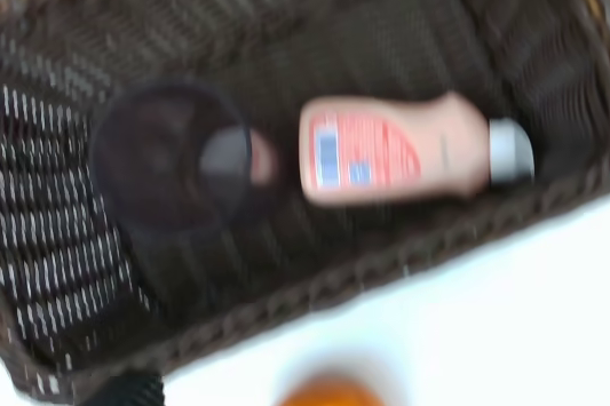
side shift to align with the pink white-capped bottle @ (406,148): Right 16 mm
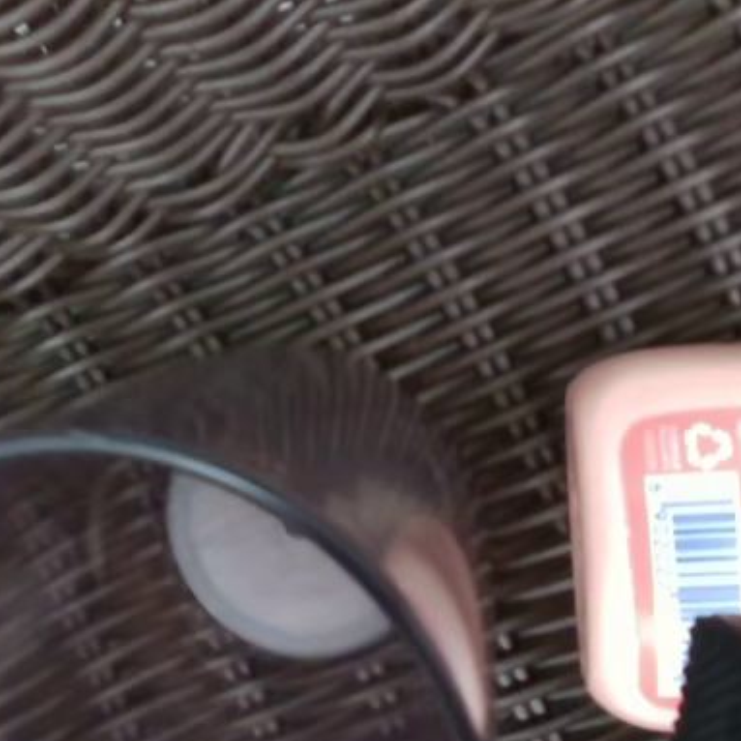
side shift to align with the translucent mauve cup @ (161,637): Left 21 mm
